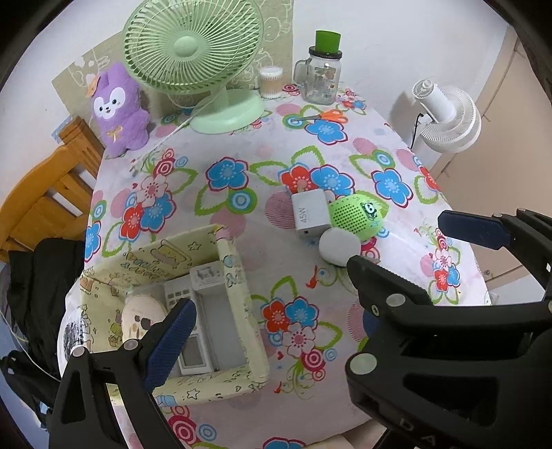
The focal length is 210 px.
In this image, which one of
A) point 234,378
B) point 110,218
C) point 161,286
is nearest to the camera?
point 234,378

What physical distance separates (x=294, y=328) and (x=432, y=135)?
30.36 inches

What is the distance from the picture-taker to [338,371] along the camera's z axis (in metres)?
0.22

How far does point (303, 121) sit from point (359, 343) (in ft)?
1.38

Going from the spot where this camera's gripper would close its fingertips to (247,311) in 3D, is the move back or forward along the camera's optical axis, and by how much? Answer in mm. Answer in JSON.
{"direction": "forward", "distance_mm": 40}

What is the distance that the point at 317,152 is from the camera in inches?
14.03

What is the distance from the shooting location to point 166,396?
0.431ft

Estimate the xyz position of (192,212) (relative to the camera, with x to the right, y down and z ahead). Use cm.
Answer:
(-13.4, -4.4, 31.1)

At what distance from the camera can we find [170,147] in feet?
1.23

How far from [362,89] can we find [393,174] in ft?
1.47

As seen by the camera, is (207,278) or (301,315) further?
(301,315)

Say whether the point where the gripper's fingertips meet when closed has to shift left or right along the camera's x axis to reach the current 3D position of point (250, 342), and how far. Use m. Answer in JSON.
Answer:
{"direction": "left", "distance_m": 0.022}

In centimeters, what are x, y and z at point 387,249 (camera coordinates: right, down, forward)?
(16.1, 1.2, 28.4)

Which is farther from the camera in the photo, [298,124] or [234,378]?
[298,124]

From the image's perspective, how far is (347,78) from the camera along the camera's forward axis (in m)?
0.50

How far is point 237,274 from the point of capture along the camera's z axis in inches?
7.52

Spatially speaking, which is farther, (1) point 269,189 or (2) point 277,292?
(1) point 269,189

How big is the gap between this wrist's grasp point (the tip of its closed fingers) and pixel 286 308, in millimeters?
136

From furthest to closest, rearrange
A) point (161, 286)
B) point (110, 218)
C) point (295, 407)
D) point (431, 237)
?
1. point (110, 218)
2. point (431, 237)
3. point (161, 286)
4. point (295, 407)

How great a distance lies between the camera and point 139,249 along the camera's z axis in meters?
0.18

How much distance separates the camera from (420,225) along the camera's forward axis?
29.8 cm

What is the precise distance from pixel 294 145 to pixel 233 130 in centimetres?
13.1

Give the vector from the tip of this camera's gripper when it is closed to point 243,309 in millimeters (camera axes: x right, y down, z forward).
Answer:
(-28, 22, 36)

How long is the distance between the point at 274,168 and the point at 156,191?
218 millimetres

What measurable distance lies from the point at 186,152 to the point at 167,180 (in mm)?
72

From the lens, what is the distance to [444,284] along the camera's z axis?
25.9 cm

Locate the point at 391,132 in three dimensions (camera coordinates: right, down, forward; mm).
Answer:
(262, -252, 392)
